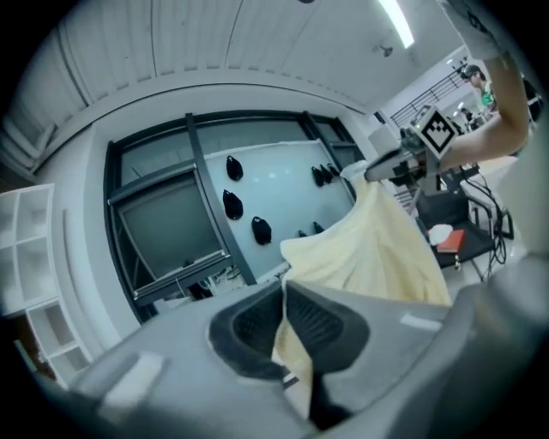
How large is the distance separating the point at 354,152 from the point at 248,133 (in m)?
1.937

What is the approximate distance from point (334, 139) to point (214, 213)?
2.423 m

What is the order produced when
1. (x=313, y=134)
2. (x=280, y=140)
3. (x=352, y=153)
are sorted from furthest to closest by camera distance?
(x=352, y=153) → (x=313, y=134) → (x=280, y=140)

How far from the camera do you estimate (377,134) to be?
1738 mm

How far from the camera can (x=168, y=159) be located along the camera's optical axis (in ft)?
3.213

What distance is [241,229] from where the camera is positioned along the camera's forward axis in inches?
41.36

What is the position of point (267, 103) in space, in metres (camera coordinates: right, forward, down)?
(-0.172, 1.349, -1.449)

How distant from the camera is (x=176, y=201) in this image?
93.0cm

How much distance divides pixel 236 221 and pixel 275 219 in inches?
14.02

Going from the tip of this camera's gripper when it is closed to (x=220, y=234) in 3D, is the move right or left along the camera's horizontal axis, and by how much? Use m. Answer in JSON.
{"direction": "left", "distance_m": 0.440}

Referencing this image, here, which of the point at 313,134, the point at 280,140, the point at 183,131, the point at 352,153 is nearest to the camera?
the point at 183,131

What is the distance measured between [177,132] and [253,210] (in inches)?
48.81

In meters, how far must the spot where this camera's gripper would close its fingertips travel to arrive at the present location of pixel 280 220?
1.095

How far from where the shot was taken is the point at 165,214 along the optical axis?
887mm

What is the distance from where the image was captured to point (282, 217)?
1222mm

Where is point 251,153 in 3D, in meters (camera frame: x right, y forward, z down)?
(-0.302, 1.266, -0.662)

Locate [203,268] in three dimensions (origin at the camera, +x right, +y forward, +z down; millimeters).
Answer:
(-537, 791, 371)

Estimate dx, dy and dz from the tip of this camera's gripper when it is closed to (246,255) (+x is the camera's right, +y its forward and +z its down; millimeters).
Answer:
(-284, 901, 274)

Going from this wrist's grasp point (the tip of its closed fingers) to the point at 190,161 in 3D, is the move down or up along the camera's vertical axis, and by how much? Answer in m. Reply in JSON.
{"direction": "up", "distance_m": 0.509}

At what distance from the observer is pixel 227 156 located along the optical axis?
114.0 centimetres

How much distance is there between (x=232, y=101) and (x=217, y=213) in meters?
1.298

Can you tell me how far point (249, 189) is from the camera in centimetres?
116.2

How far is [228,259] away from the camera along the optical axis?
86.9 centimetres

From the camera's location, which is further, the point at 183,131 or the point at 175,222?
the point at 183,131

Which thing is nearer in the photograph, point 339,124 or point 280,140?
point 280,140

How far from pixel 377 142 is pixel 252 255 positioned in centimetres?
264.8

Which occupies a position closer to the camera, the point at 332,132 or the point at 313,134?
the point at 313,134
